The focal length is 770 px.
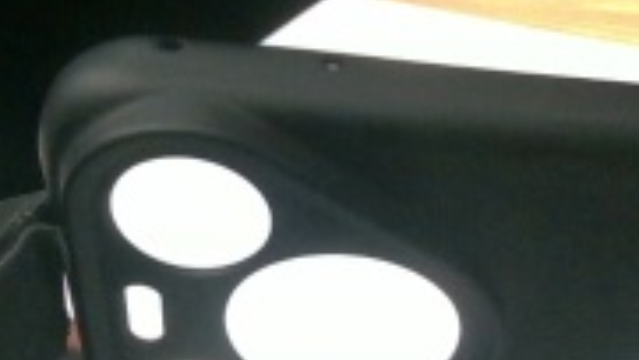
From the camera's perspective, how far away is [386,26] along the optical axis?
571 mm

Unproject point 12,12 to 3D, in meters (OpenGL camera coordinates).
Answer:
(-0.406, 0.221, -0.999)

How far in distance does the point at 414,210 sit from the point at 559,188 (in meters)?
0.015

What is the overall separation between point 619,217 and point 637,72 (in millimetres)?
391

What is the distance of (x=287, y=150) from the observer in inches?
3.09

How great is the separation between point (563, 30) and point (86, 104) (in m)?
0.491

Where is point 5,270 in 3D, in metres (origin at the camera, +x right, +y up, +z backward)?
(-0.033, -0.009, -0.079)

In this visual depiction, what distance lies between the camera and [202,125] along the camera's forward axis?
7.7 cm

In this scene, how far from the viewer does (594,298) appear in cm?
8.8

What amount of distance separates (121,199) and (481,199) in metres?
0.038

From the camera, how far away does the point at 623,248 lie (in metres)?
0.084

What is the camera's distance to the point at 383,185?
0.264 ft

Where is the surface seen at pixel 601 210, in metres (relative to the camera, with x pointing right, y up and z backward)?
(0.029, -0.003, -0.081)

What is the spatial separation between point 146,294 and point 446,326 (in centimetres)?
3.6

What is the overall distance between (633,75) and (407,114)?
0.401m

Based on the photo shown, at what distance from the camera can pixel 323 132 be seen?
7.8 centimetres

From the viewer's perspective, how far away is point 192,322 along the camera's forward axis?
0.093 meters

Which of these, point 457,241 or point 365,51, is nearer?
point 457,241

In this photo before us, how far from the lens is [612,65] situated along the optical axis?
0.452 meters
